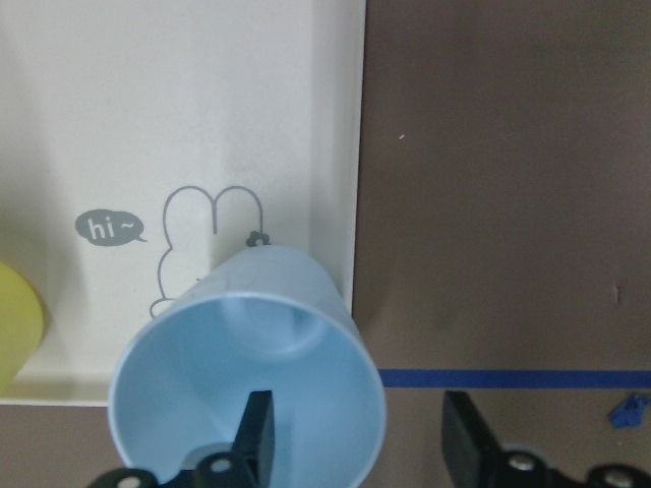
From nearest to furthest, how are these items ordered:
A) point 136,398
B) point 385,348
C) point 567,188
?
point 136,398
point 567,188
point 385,348

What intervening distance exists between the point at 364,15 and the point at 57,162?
13.7 centimetres

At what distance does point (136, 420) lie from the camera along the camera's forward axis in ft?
0.46

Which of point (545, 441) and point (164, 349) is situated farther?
point (545, 441)

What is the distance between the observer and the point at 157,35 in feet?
0.59

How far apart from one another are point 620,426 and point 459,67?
193mm

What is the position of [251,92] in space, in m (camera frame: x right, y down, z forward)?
(-0.030, -0.061, 0.187)

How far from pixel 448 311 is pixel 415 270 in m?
0.03

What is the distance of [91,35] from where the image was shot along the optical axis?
180 millimetres

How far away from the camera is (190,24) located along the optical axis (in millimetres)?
179

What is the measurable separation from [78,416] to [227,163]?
5.76 inches

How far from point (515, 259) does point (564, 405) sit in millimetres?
82

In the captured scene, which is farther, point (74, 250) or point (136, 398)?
point (74, 250)

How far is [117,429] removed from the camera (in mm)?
132

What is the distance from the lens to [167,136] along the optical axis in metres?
0.19

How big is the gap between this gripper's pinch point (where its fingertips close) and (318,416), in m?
0.02

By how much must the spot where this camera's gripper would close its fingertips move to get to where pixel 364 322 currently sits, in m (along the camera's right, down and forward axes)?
(0.004, -0.022, 0.058)

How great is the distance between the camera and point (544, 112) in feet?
0.63

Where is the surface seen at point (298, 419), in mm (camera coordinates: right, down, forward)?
(-11, 66, 178)

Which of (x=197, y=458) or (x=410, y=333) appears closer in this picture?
(x=197, y=458)

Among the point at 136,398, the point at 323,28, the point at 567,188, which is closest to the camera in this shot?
the point at 136,398

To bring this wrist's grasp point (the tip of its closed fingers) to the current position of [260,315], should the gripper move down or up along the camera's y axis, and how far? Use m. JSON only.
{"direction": "up", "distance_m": 0.026}

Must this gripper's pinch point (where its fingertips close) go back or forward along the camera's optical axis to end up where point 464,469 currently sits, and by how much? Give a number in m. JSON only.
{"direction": "back", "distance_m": 0.031}

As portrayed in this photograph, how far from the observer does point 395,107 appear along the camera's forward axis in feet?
0.63

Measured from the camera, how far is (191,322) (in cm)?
18.7

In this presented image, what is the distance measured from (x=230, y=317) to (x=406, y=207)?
92mm

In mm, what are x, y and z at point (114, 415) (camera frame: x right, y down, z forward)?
(-59, 47, 130)
